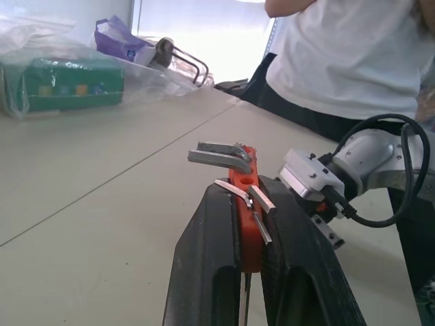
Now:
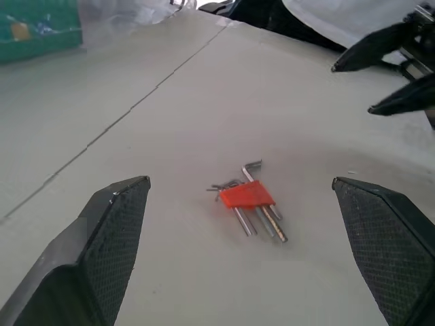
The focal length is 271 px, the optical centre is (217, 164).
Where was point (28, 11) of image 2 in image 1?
[91, 78]
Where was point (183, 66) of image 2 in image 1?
[195, 131]
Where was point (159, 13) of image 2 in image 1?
[183, 89]
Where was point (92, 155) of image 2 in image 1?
[117, 184]
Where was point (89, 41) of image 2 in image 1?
[126, 102]
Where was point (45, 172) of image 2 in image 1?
[83, 190]
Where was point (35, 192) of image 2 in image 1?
[74, 202]
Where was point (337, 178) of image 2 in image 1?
on the gripper
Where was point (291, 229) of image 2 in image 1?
hidden
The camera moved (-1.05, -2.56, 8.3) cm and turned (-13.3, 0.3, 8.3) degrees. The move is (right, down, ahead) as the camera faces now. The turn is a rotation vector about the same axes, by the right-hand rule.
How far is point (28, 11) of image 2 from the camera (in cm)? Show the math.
In image 1: (91, 78)
Lens distortion: small
Corrected for the turn = (91, 78) rotated by (13.3, -0.3, -8.3) degrees = (59, 24)
Disparity in x = 59 - 28 = 31 px
Pixels from centre = 59 - 217 = -158 px
Depth = (focal length * move right - pixels from centre * move ahead) / disparity = (271 * (-1.05) - (-158) * 8.3) / 31 = (-284.55 - (-1311.4)) / 31 = 1026.85 / 31 = 33.1 cm
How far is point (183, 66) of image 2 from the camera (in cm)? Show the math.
In image 1: (195, 131)
Lens distortion: small
Corrected for the turn = (195, 131) rotated by (13.3, -0.3, -8.3) degrees = (183, 68)
Disparity in y = 68 - 66 = 2 px, too small to triangulate
Depth: about 41.0 cm
